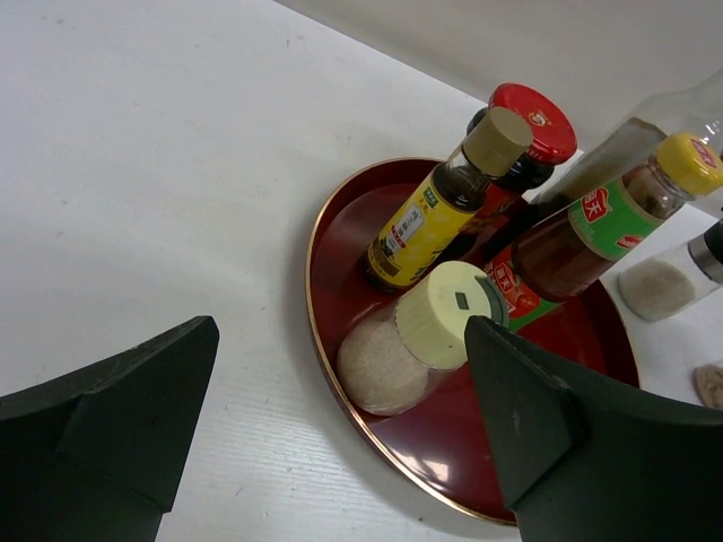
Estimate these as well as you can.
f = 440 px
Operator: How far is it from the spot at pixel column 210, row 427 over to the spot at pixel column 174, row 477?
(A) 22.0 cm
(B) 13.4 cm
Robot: B
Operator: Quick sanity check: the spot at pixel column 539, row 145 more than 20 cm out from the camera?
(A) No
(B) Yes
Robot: B
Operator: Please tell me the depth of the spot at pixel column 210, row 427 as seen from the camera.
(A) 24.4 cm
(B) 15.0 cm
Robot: A
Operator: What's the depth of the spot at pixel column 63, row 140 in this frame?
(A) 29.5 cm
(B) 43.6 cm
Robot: A
